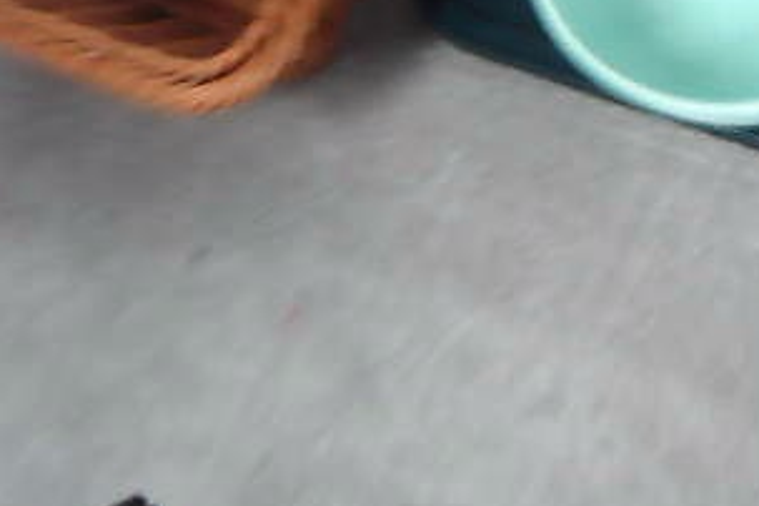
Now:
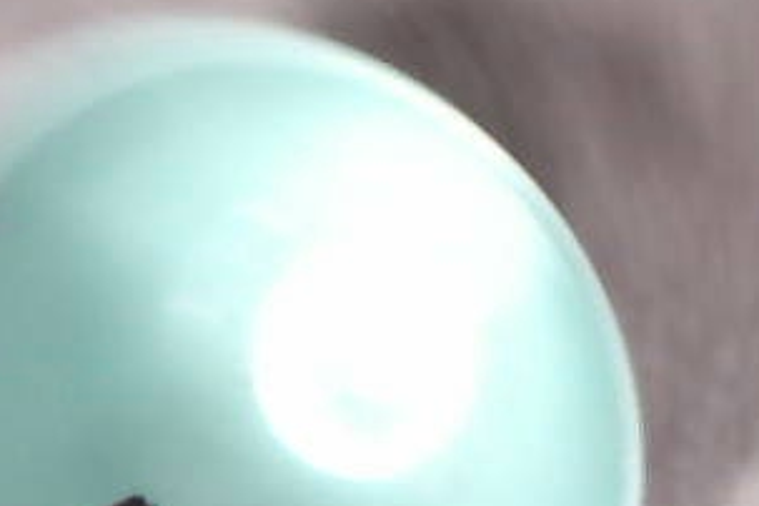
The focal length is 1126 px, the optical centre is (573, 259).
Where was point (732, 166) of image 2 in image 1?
[752, 385]
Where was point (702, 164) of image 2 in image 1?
[734, 385]
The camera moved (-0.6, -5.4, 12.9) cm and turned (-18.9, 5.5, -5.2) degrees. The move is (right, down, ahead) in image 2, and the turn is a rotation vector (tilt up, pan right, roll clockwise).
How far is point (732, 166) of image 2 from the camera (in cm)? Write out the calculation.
In image 1: (752, 385)
Lens distortion: small
Without the rotation = (752, 385) rotated by (18.9, -5.5, 5.2) degrees = (649, 21)
Parallax in y = 21 - 166 = -145 px
Pixels from centre = 21 - 259 = -238 px
Depth = (focal length × move down - pixels from centre × move ahead) / parallax = (1126 × (-5.4) - (-238) × 12.9) / (-145) = (-6080.4 - (-3070.2)) / (-145) = -3010.2 / (-145) = 20.8 cm
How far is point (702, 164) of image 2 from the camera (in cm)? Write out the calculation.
In image 1: (734, 385)
Lens distortion: small
Without the rotation = (734, 385) rotated by (18.9, -5.5, 5.2) degrees = (631, 19)
Parallax in y = 19 - 164 = -145 px
Pixels from centre = 19 - 259 = -240 px
Depth = (focal length × move down - pixels from centre × move ahead) / parallax = (1126 × (-5.4) - (-240) × 12.9) / (-145) = (-6080.4 - (-3096)) / (-145) = -2984.4 / (-145) = 20.6 cm
